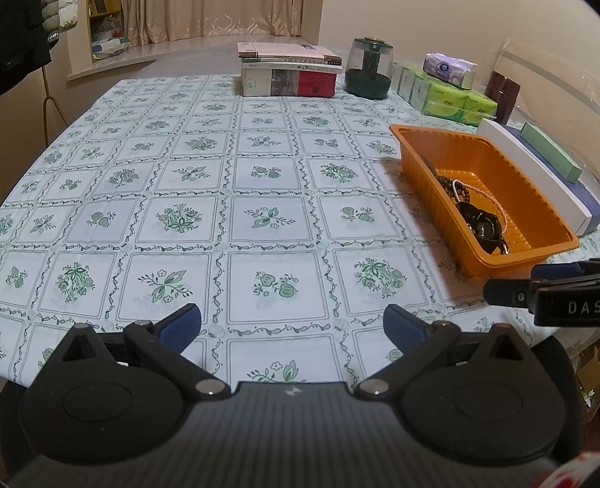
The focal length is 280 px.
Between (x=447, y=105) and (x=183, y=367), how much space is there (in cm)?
75.3

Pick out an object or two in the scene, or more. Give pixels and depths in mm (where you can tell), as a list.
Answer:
- black case [484, 229]: 250 mm
- orange tray [446, 192]

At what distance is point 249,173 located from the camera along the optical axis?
13.49 inches

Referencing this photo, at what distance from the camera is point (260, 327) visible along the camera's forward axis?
20.7 cm

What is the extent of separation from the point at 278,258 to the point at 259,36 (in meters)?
1.920

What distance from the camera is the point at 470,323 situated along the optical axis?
21.6 cm

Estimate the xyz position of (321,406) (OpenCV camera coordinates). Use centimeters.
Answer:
(0.6, 3.7, 5.3)

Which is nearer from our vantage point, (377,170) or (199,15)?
(377,170)

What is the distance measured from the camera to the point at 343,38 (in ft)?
3.804

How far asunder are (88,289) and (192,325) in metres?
0.159

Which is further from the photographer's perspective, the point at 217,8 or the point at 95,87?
the point at 217,8

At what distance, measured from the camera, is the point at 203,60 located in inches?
32.55

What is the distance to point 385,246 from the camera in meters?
0.275

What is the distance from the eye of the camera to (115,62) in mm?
1092

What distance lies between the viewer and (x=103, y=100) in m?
0.517

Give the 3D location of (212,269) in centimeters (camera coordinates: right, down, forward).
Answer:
(-7.1, 2.7, 23.9)

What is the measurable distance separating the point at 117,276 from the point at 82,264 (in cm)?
4.9

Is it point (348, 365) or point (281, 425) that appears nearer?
point (281, 425)
